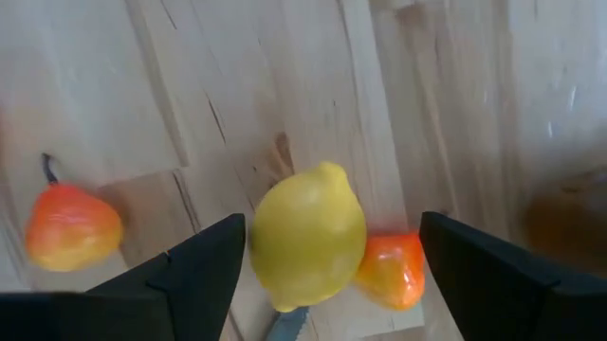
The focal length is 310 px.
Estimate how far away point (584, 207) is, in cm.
11.6
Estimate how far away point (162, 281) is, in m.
0.06
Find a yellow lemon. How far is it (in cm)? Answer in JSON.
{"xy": [307, 235], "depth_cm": 10.3}
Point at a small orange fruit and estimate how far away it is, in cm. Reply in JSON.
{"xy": [391, 270], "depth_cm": 12.0}
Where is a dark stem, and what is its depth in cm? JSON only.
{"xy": [47, 170], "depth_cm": 13.6}
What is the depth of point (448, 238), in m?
0.09
